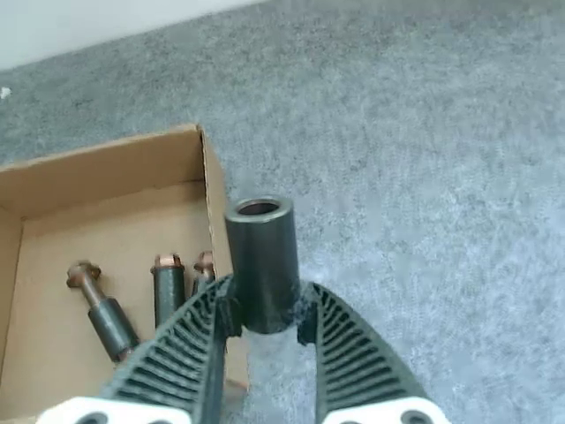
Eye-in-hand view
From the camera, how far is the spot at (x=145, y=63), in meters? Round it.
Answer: 0.34 meters.
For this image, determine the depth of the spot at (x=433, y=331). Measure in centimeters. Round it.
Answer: 22 centimeters.
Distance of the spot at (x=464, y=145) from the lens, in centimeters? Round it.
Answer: 27 centimeters.
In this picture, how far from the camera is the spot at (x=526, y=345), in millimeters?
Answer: 210 millimeters.
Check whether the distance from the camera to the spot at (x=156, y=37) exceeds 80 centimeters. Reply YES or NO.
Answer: NO.
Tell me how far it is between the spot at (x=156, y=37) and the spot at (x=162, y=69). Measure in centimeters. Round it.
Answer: 4 centimeters.
